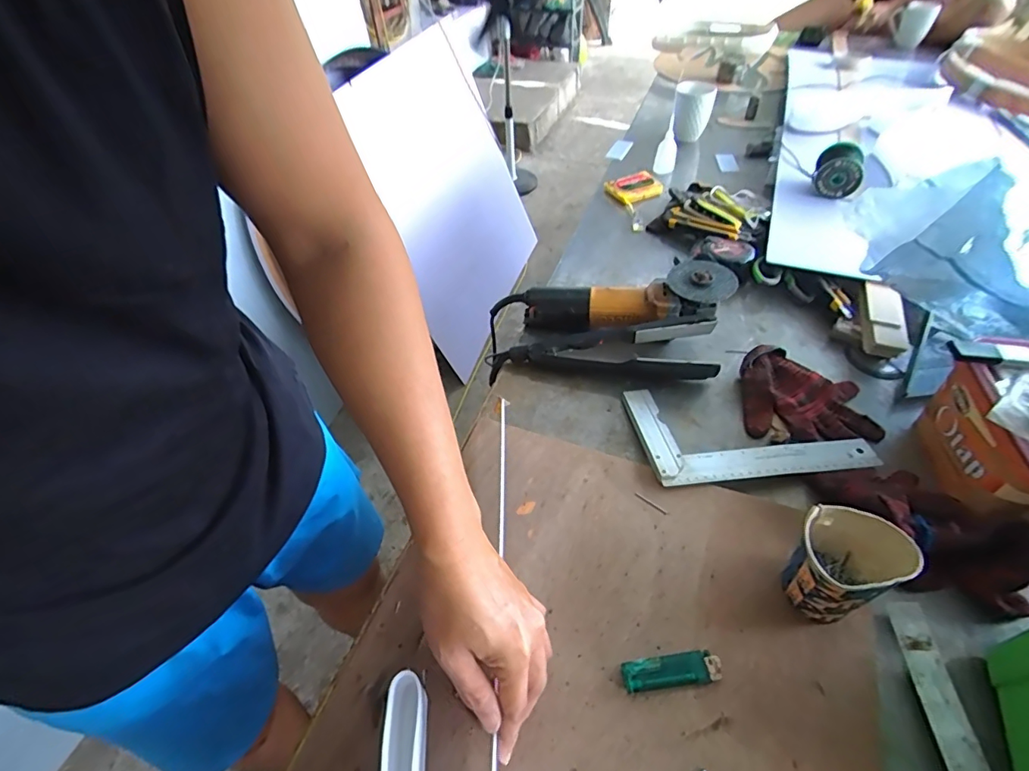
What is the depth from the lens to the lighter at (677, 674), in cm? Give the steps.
Opposite edges: (621, 677), (721, 664)
Real size across the line of sight ≈ 8.5 cm
Size in pixels = √((721 - 621)² + (677 - 664)²) = 101 px
Focal length ≈ 500 px
Depth = focal length · real size / size in pixels = 500 · 8.5 / 101 = 42.1 cm
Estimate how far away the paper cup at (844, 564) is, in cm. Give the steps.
Opposite edges: (784, 567), (923, 567)
Real size across the line of sight ≈ 12.0 cm
Size in pixels = 923 - 784 = 139 px
Depth = focal length · real size / size in pixels = 500 · 12.0 / 139 = 43.2 cm
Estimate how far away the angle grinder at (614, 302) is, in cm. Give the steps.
Opposite edges: (490, 326), (739, 282)
Real size across the line of sight ≈ 35.8 cm
Size in pixels = √((739 - 490)² + (326 - 282)²) = 253 px
Depth = focal length · real size / size in pixels = 500 · 35.8 / 253 = 70.8 cm
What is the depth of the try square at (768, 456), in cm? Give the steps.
Opposite edges: (624, 406), (881, 465)
Real size across the line of sight ≈ 31.0 cm
Size in pixels = √((881 - 624)² + (465 - 406)²) = 264 px
Depth = focal length · real size / size in pixels = 500 · 31.0 / 264 = 58.7 cm
